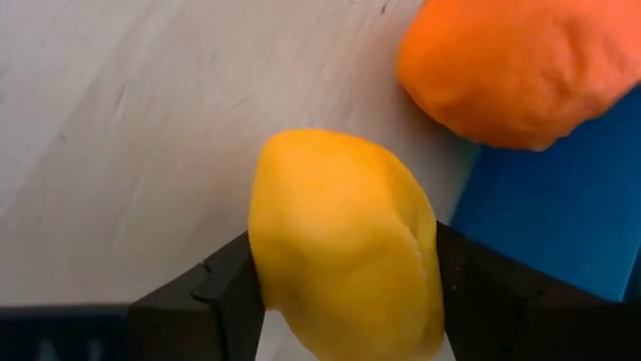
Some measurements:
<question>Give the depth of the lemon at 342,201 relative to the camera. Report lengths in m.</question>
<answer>That's 0.077 metres.</answer>
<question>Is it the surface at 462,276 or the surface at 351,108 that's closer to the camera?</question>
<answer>The surface at 462,276, by the look of it.</answer>
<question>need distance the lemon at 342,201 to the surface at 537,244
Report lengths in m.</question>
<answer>Straight line: 0.072 metres.</answer>
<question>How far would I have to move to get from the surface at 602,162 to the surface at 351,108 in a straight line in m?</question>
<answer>roughly 0.080 metres</answer>
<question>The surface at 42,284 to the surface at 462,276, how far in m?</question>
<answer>About 0.112 metres, straight-line.</answer>
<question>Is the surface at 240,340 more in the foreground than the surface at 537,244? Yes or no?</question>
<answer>yes</answer>
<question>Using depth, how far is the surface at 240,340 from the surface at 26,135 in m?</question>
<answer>My estimate is 0.079 metres.</answer>
